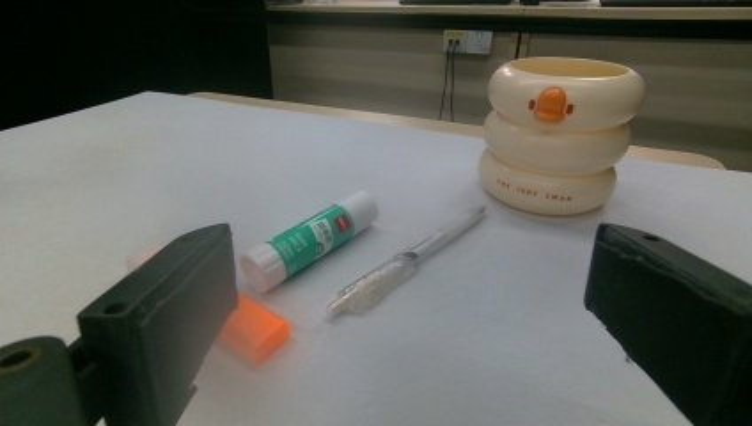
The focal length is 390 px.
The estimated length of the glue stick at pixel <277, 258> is 9.6 centimeters.
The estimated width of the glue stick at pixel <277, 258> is 2.2 centimeters.
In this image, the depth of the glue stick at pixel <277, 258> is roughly 21.5 centimeters.
